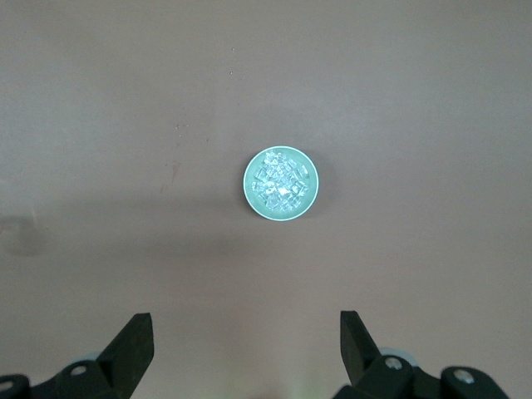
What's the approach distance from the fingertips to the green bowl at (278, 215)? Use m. 0.439 m
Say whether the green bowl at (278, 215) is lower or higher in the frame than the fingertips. Higher
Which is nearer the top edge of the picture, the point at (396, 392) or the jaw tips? The jaw tips
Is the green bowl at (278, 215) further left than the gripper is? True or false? False
